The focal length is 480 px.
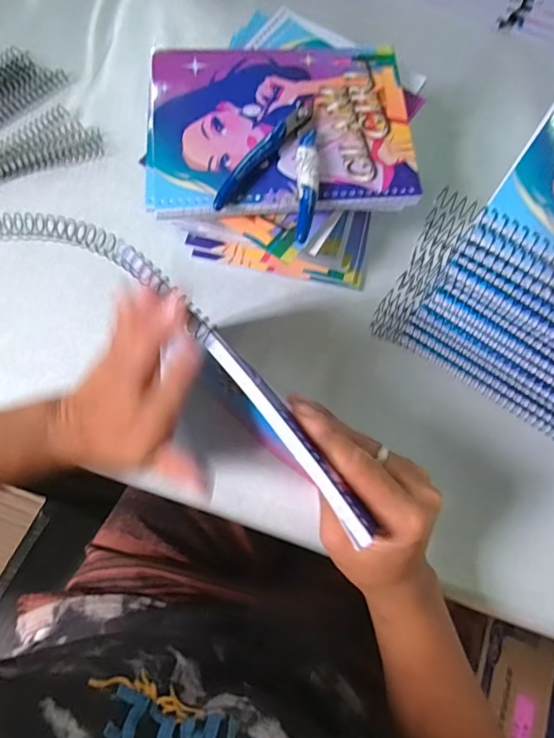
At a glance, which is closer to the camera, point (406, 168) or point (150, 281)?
point (150, 281)

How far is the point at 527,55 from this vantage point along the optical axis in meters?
0.493

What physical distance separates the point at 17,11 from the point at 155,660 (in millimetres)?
593

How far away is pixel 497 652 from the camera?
85.8 centimetres

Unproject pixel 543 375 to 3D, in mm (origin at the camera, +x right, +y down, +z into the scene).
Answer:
(187, 5, 340)

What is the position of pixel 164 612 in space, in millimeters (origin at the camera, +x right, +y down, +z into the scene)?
(-98, 210, 417)

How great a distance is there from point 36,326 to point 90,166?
0.528 feet

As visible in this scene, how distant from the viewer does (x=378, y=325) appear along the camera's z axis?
0.398 meters

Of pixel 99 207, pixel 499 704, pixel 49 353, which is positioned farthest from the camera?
pixel 499 704

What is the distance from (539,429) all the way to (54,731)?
0.361m

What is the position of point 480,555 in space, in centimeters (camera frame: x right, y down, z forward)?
(14.8, 13.6, 35.1)

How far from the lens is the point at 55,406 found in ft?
1.010

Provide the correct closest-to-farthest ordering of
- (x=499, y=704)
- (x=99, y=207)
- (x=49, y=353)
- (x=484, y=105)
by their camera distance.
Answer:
(x=49, y=353) → (x=99, y=207) → (x=484, y=105) → (x=499, y=704)

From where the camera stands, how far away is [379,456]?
252 mm

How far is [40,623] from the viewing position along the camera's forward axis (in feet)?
1.349

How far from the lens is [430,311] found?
0.360 metres

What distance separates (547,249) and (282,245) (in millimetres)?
175

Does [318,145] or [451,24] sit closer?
[318,145]

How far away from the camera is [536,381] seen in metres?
0.348

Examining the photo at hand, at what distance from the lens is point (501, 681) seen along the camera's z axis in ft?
2.667

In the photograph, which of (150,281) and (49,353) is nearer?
(150,281)

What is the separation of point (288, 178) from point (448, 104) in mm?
234

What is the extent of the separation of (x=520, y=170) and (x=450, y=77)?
27.8 centimetres
